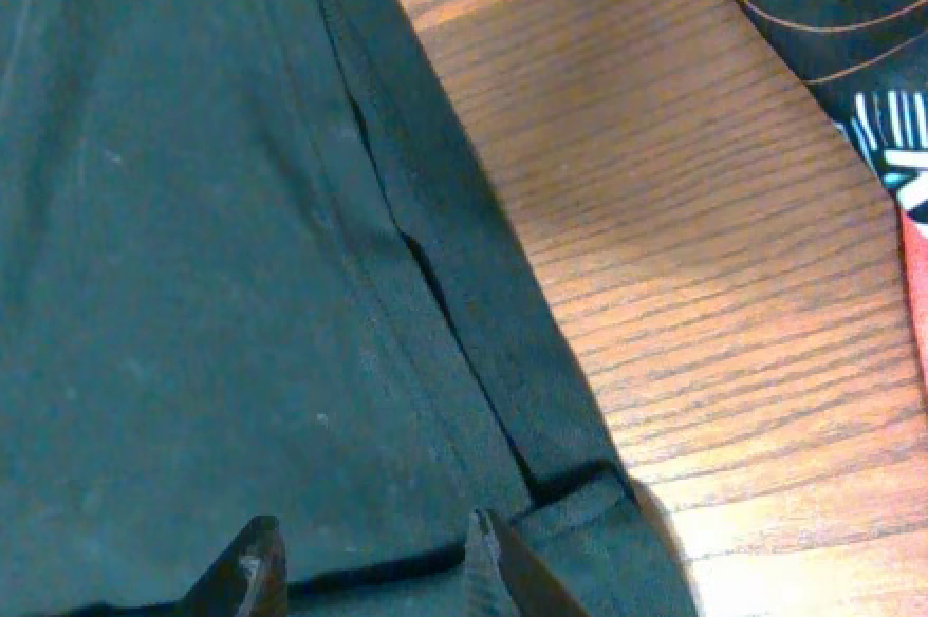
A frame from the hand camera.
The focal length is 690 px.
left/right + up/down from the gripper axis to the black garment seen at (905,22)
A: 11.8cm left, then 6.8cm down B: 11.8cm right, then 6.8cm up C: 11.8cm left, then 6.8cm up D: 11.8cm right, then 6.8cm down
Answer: B: 11.8cm right, then 6.8cm up
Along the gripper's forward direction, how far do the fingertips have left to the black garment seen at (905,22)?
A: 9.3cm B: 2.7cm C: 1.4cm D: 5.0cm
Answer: A: 9.3cm
